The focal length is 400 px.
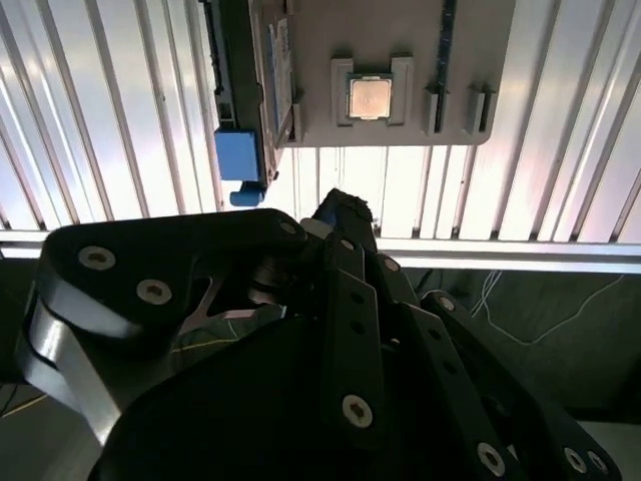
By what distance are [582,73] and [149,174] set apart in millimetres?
393

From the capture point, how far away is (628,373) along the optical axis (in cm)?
166.2

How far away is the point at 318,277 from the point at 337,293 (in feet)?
0.060

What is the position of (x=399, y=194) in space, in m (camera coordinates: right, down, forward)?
(0.078, -0.041, 0.386)

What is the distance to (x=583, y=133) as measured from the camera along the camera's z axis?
0.345 metres

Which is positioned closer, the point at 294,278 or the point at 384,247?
the point at 294,278

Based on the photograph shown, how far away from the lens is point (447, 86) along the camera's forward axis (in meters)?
0.303

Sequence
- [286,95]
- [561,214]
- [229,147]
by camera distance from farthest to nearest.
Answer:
[561,214], [286,95], [229,147]

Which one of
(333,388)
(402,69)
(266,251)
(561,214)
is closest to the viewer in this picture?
(333,388)

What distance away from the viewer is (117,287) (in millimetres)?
72

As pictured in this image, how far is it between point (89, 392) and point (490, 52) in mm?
343

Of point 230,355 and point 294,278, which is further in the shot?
point 294,278

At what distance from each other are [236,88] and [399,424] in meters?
0.167

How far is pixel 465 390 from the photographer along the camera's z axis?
82 mm

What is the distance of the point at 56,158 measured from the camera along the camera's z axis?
0.384m

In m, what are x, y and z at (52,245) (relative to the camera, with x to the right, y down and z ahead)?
(-0.049, 0.001, 0.073)

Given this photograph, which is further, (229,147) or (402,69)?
(402,69)

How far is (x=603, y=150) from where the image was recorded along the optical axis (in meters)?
0.352

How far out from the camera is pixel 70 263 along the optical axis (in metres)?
0.071

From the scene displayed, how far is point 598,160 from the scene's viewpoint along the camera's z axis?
358 mm

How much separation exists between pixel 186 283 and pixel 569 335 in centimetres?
184.4

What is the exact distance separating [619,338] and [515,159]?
1.630 m

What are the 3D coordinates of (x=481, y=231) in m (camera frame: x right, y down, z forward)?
(0.165, -0.006, 0.403)
